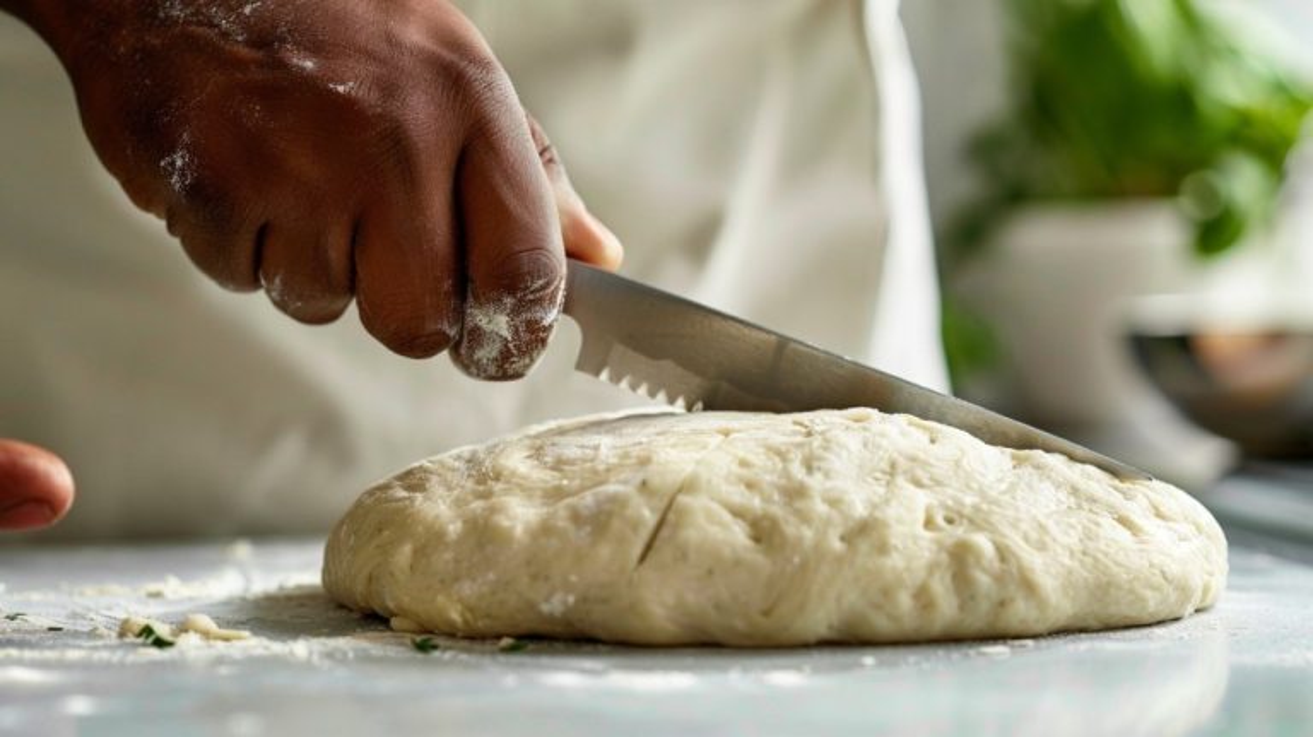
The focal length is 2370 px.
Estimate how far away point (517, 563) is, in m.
0.598
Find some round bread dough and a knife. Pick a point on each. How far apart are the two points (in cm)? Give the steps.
Round bread dough: pixel (768, 539), depth ~ 59.3 cm
Knife: pixel (759, 368), depth ~ 67.9 cm
Difference in the image plane ~ 4.3 cm
Depth difference = 67.9 - 59.3 = 8.6 cm
Distance = sqrt(difference in the image plane**2 + depth difference**2) = sqrt(4.3**2 + 8.6**2) = 9.6 cm
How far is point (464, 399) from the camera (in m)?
0.891
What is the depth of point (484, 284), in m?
0.622
